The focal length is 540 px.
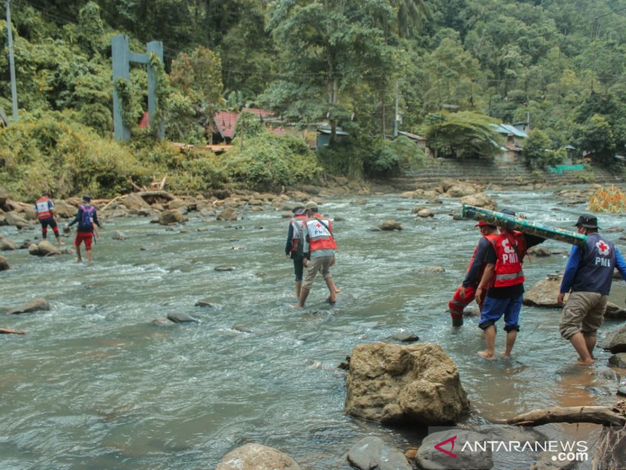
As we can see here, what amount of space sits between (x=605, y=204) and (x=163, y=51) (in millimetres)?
36379

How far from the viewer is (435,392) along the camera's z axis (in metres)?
4.68

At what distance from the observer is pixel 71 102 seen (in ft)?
119

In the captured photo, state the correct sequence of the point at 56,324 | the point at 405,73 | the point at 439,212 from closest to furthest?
the point at 56,324, the point at 439,212, the point at 405,73

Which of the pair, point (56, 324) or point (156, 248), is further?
point (156, 248)

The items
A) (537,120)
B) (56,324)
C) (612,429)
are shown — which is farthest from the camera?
(537,120)

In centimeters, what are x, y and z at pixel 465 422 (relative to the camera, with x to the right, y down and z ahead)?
(136, 168, 483)

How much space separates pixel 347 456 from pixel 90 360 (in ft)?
12.9

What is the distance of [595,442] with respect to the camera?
161 inches

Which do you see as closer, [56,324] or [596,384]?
[596,384]

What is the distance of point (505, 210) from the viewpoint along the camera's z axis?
6569 millimetres

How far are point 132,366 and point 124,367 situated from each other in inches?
3.7

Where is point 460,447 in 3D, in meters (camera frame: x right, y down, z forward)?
(1.15, 1.64, 4.19)

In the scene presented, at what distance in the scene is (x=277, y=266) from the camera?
13336 millimetres

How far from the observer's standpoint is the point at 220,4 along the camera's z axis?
49074mm

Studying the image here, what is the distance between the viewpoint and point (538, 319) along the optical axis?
26.9ft

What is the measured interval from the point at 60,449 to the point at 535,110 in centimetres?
6927

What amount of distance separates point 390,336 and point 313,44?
34692 mm

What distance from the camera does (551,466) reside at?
3.91 metres

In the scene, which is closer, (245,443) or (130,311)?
(245,443)

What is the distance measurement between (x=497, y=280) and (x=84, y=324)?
611 cm

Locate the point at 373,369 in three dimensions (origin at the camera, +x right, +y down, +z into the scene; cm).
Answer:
(59, 131, 528)

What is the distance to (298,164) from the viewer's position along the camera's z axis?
37.5 metres
